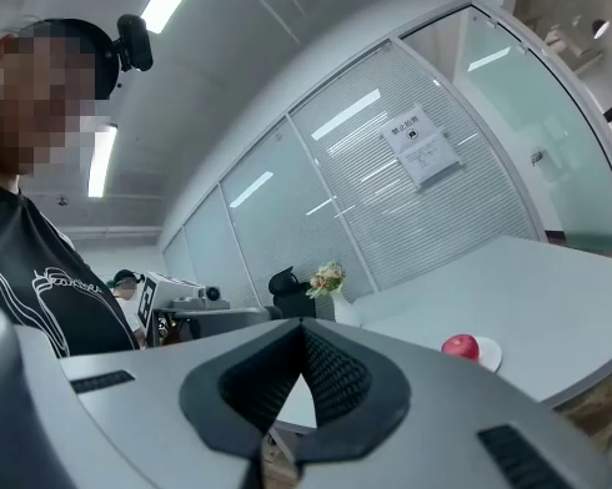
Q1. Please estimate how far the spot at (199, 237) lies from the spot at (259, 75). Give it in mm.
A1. 2181

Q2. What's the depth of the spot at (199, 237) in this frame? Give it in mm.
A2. 2390

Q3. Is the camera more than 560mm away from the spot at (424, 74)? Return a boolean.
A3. True

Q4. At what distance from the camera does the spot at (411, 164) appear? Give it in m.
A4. 1.05

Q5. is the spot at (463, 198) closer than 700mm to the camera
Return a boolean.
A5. False

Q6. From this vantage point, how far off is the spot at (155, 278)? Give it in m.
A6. 0.19

